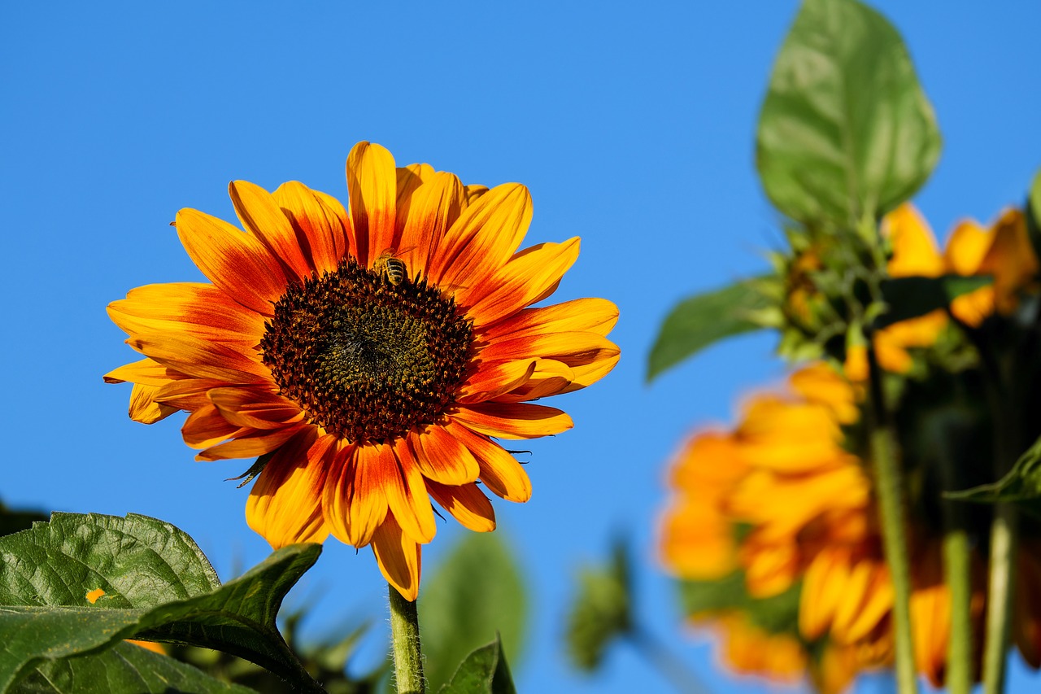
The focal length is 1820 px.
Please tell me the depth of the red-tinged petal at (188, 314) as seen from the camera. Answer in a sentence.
It's about 541 mm away.
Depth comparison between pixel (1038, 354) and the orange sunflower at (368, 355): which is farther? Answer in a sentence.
Pixel (1038, 354) is deeper.
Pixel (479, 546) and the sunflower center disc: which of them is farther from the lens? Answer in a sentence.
Pixel (479, 546) lies farther out.
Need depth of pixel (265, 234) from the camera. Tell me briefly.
543 mm from the camera.
